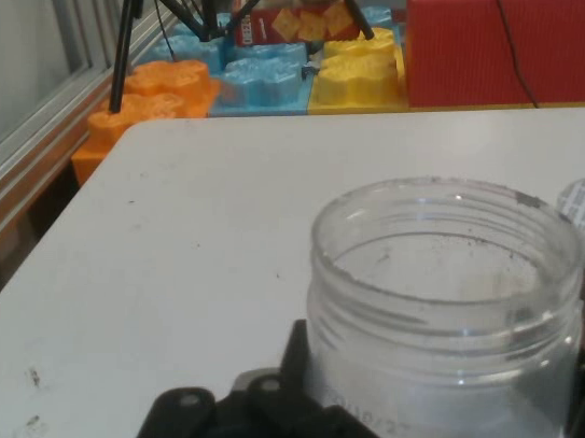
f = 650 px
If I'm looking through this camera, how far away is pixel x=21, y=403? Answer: About 362 mm
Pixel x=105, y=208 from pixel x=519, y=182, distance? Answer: About 339 mm
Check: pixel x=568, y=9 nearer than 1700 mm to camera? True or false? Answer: True
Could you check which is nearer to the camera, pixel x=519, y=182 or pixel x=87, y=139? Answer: Pixel x=519, y=182
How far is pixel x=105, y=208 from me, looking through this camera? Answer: About 540 mm
